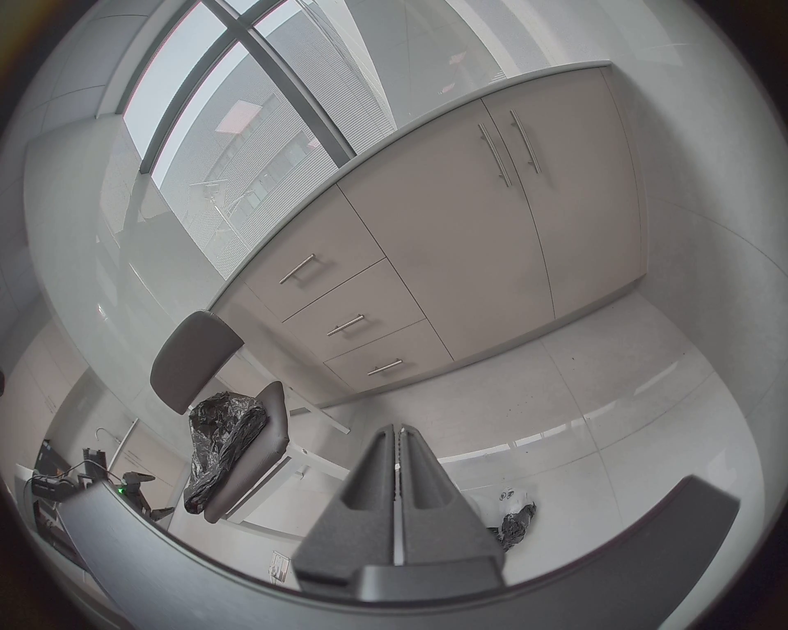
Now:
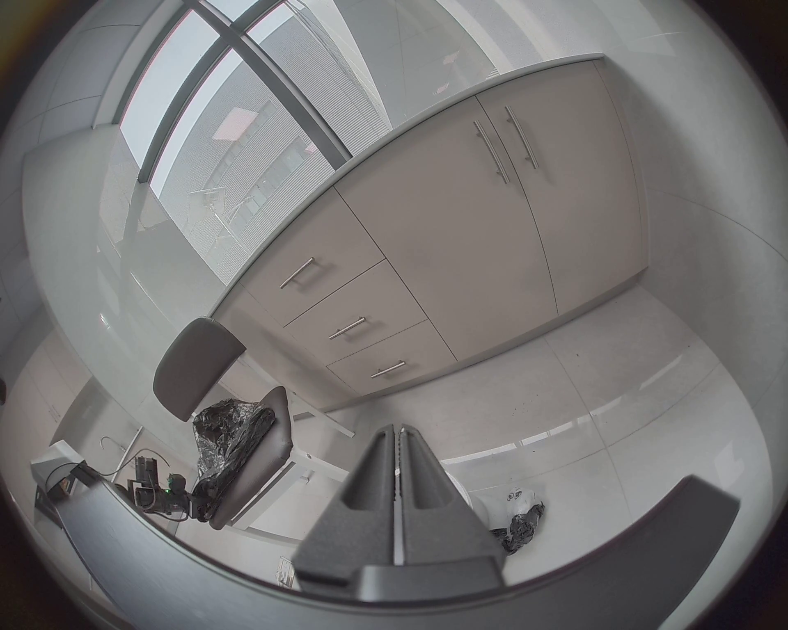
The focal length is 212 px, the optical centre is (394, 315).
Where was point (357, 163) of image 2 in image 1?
[361, 162]
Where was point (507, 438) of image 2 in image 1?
[501, 439]
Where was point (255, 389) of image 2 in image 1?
[251, 383]
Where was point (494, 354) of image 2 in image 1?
[490, 355]
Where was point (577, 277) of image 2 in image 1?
[575, 282]
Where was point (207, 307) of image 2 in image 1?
[205, 300]
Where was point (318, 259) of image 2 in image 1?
[319, 255]
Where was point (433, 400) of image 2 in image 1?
[429, 398]
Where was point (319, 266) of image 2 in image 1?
[319, 263]
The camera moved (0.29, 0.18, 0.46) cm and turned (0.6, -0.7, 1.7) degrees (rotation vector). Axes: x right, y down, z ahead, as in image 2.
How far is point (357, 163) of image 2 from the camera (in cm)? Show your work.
Match in image 1: (361, 162)
Lens distortion: too large to triangulate
Depth ≈ 40.5 cm
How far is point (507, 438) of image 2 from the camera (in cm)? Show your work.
Match in image 1: (501, 439)
Lens distortion: too large to triangulate
Depth ≈ 53.3 cm
